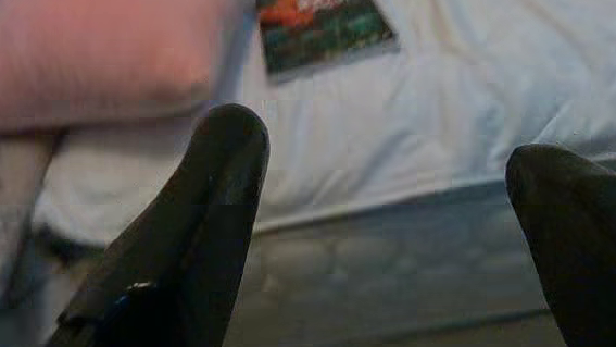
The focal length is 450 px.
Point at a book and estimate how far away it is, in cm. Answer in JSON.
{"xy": [322, 20], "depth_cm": 50.7}
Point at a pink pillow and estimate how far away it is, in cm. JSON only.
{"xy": [114, 22], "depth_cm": 37.2}
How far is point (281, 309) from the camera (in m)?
0.468
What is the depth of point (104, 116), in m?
0.384
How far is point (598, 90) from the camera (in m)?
0.392
